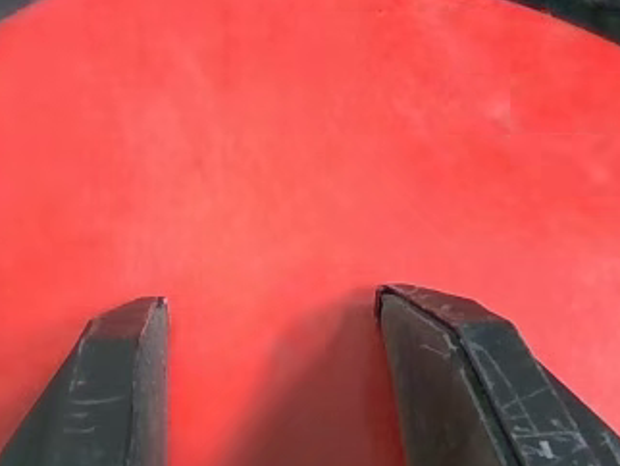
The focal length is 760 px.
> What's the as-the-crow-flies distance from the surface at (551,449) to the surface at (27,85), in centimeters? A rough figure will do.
Roughly 9 cm
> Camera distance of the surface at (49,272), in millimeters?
Roughly 100 mm
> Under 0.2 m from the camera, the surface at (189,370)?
Yep
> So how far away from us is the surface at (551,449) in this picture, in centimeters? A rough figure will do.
Roughly 7 cm
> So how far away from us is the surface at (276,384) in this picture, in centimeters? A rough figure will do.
Roughly 10 cm
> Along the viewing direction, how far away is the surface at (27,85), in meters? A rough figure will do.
Roughly 0.11 m
